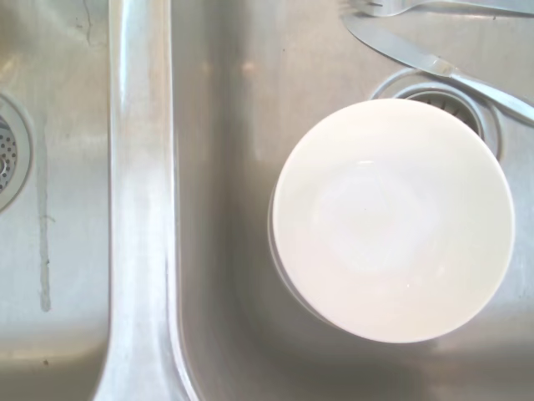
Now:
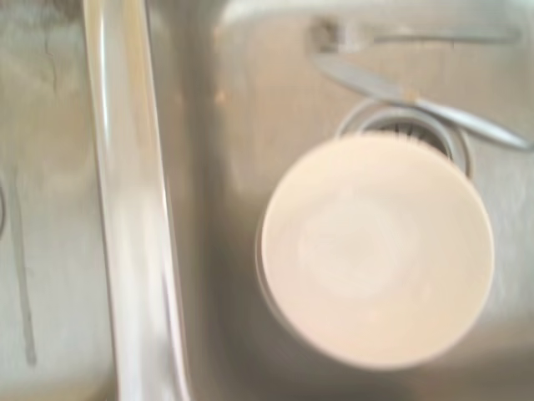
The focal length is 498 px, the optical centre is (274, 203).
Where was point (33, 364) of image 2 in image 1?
[47, 310]
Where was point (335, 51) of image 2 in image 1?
[370, 16]
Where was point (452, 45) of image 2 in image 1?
[495, 18]
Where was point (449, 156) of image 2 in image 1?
[480, 135]
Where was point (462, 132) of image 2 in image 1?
[496, 110]
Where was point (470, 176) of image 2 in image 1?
[501, 157]
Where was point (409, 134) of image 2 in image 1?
[442, 109]
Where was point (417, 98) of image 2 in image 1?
[452, 72]
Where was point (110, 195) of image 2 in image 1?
[118, 133]
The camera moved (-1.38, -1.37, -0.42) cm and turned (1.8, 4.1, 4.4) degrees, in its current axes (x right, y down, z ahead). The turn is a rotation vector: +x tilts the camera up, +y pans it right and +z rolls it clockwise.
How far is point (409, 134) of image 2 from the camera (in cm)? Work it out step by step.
Match in image 1: (442, 109)
Lens distortion: small
Without the rotation = (442, 109) rotated by (-1.8, -4.1, -4.4) degrees = (396, 116)
Disparity in y = 116 − 134 = -18 px
Pixels from centre = 116 − 203 = -87 px
Depth = (focal length × move down − pixels from centre × move ahead) ÷ disparity = (498 × (-1.37) − (-87) × (-0.42)) ÷ (-18) = (-682.26 − 36.54) ÷ (-18) = -718.8 ÷ (-18) = 39.9 cm
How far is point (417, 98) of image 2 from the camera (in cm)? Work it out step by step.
Match in image 1: (452, 72)
Lens distortion: small
Without the rotation = (452, 72) rotated by (-1.8, -4.1, -4.4) degrees = (402, 80)
Disparity in y = 80 − 98 = -18 px
Pixels from centre = 80 − 203 = -123 px
Depth = (focal length × move down − pixels from centre × move ahead) ÷ disparity = (498 × (-1.37) − (-123) × (-0.42)) ÷ (-18) = (-682.26 − 51.66) ÷ (-18) = -733.92 ÷ (-18) = 40.8 cm
